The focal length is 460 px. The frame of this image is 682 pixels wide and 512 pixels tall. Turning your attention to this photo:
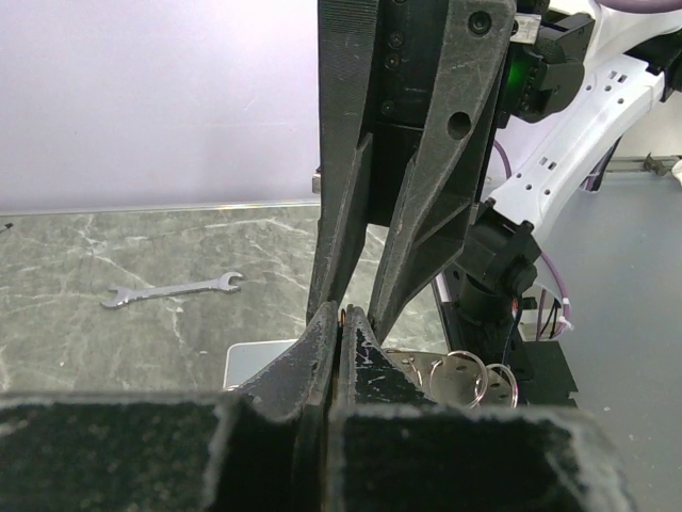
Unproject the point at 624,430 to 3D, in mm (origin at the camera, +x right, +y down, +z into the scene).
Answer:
(289, 177, 449)

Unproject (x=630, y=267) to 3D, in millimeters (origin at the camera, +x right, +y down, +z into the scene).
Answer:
(399, 15, 611)

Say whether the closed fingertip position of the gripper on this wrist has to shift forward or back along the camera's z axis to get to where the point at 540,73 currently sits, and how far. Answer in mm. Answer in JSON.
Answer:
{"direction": "forward", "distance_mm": 108}

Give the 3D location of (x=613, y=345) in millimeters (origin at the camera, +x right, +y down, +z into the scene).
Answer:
(320, 105, 521)

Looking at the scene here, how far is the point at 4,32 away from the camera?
1.914ft

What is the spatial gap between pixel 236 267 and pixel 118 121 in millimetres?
276

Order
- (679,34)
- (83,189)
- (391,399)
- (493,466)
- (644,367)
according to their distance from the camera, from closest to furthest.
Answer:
(493,466)
(391,399)
(679,34)
(644,367)
(83,189)

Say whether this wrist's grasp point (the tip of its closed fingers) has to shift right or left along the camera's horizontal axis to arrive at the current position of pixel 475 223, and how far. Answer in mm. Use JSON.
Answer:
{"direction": "right", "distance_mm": 136}

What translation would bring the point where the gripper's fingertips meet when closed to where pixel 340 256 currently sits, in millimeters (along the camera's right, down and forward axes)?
(-2, -18, 9)

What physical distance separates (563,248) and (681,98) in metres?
0.374

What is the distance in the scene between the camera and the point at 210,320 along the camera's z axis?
562mm

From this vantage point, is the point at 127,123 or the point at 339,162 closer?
the point at 339,162

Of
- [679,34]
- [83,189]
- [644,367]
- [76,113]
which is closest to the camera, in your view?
[679,34]

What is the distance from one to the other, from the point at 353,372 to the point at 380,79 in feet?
0.398

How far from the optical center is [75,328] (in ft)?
1.826

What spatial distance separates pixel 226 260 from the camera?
0.633 meters

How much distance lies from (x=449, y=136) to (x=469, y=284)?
14.63 inches

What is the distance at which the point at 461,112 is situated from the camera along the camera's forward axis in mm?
155

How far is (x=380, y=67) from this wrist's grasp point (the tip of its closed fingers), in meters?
0.091

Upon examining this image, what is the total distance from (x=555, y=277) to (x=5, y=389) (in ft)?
2.146

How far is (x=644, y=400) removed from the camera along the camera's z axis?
47.1cm

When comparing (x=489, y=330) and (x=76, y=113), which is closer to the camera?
(x=489, y=330)

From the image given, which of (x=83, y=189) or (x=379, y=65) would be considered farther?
(x=83, y=189)

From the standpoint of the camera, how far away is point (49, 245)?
66.0 cm

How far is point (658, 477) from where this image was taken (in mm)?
415

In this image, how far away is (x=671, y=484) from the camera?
0.410m

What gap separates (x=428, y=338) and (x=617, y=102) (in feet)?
1.026
